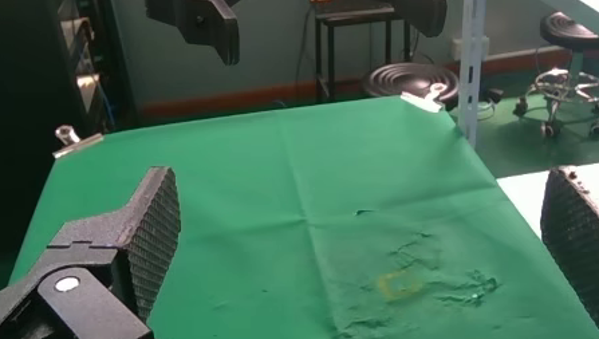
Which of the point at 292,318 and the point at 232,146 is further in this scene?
the point at 232,146

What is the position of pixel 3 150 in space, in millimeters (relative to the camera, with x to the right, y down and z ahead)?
(-924, -60, 1870)

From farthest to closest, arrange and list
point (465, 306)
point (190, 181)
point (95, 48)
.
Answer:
point (95, 48) → point (190, 181) → point (465, 306)

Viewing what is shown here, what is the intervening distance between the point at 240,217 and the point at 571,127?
7.136ft

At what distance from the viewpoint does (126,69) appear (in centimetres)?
239.4

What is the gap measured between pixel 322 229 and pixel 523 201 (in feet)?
1.16

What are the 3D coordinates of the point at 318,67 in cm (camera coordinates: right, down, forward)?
(8.6, -44.9, 256.1)

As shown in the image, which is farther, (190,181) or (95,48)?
(95,48)

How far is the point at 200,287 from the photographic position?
0.63 metres

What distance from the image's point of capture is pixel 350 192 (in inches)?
29.30

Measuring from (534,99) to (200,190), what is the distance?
2300mm

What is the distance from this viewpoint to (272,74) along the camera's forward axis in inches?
103.58

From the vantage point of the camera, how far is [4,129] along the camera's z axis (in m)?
1.84

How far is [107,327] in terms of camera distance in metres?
0.09

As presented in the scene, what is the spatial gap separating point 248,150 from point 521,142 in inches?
73.50

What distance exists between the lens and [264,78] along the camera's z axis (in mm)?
2636

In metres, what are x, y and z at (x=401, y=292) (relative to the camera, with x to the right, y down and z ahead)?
(0.105, 0.126, 0.598)

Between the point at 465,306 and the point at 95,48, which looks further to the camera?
the point at 95,48

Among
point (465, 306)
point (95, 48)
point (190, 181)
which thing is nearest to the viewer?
point (465, 306)

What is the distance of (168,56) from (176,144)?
1.74m

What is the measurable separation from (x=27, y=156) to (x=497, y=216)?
5.374 feet

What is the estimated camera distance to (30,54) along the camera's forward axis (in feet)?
5.66

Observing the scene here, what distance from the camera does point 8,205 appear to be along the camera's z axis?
1.98 metres
